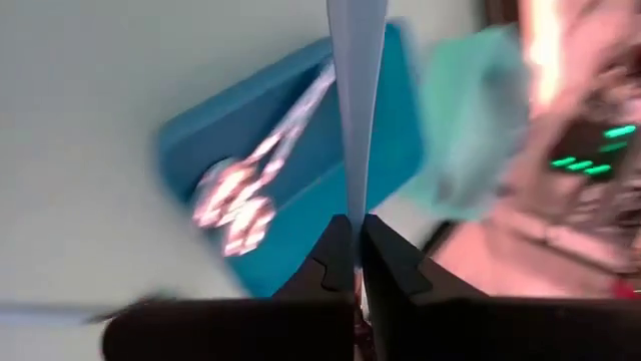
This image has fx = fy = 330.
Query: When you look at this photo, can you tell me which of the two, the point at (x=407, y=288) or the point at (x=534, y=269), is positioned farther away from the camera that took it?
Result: the point at (x=534, y=269)
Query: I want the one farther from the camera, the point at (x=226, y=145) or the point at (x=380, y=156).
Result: the point at (x=380, y=156)
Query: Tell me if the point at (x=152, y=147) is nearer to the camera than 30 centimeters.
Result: yes
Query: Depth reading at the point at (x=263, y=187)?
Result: 26.5 centimeters
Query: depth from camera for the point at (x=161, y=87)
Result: 20.7 centimeters
